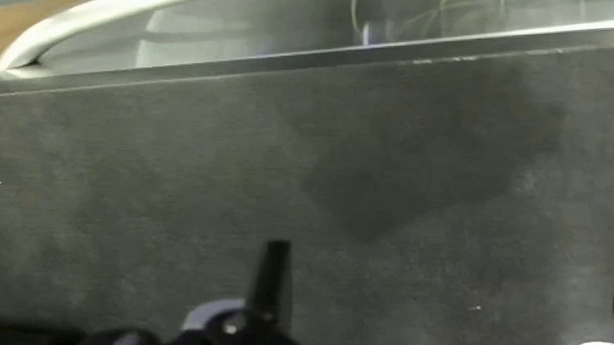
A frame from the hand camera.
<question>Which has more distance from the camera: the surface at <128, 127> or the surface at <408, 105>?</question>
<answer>The surface at <128, 127>.</answer>
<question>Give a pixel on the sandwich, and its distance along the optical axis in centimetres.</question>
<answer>I can't spot any sandwich.</answer>
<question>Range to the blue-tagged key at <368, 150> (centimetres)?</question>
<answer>The camera can't see the blue-tagged key from here.</answer>
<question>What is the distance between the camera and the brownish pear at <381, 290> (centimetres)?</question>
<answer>I'd need a view that shows the brownish pear, and this one doesn't.</answer>
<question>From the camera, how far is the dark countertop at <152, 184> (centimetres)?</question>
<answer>Maybe 45.1 cm.</answer>
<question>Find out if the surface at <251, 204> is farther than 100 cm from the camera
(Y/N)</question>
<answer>N</answer>
